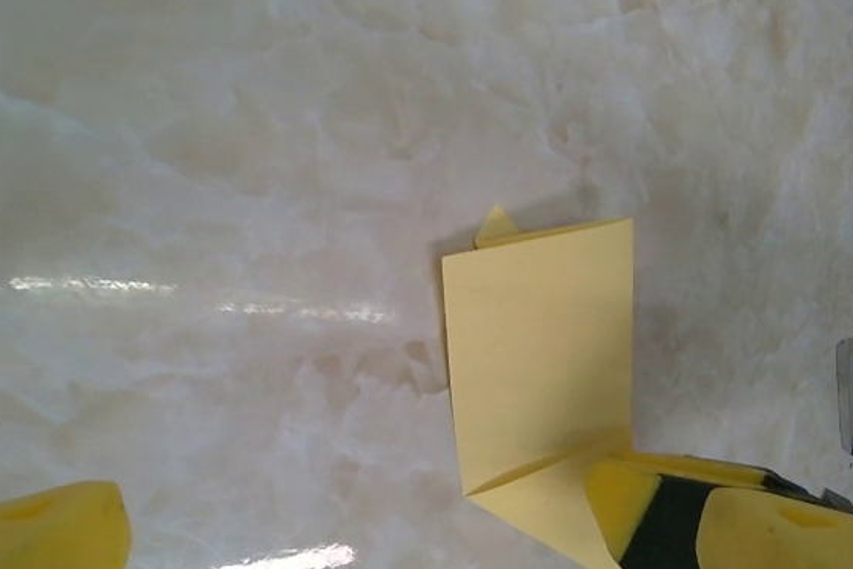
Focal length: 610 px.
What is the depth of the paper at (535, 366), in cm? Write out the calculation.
Physical size ~ 13.2 cm
Endpoints: (532, 535), (539, 232)
Size in pixels = sqrt((539 - 532)**2 + (535 - 232)**2) = 303 px
Depth = focal length * physical size / size in pixels = 610 * 13.2 / 303 = 26.6 cm
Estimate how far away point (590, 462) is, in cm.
28.1
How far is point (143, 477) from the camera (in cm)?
16.4
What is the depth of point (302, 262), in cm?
18.7
